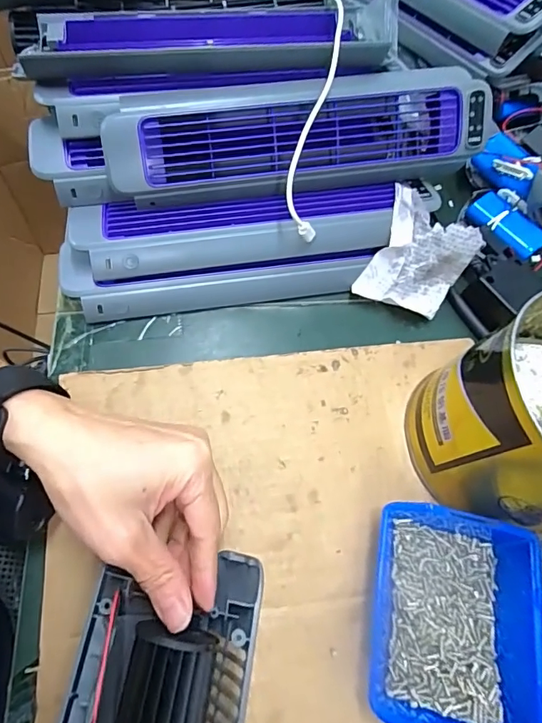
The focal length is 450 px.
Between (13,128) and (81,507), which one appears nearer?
(81,507)

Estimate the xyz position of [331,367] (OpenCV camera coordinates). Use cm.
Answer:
(4.4, 0.1, 35.9)

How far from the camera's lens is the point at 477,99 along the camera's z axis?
0.339m

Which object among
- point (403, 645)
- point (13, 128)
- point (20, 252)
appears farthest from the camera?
point (20, 252)

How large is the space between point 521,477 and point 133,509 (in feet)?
0.710

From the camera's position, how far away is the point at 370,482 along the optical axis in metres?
0.337

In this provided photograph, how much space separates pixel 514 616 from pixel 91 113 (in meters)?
0.430

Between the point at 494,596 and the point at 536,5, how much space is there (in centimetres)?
47.0

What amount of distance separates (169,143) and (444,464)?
28.4cm

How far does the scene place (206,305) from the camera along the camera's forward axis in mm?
364

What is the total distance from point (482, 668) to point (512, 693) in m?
0.016

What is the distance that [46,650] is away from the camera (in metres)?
0.280

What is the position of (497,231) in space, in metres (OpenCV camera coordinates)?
(0.197, -0.119, 0.406)

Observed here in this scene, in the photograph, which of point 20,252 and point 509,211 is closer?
point 509,211

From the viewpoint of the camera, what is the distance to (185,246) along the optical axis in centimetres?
33.3

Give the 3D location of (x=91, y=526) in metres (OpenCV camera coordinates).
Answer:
(-0.088, 0.077, 0.224)

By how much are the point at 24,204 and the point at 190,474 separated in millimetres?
899

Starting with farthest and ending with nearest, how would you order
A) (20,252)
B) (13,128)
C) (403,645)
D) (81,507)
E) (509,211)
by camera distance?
(20,252) → (13,128) → (509,211) → (403,645) → (81,507)

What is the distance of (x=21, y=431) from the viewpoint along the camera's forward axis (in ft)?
0.748

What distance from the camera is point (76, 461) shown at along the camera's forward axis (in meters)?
0.227

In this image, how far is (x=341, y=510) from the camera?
0.328m

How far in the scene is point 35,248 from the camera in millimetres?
967

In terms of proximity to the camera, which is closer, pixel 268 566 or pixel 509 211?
pixel 268 566
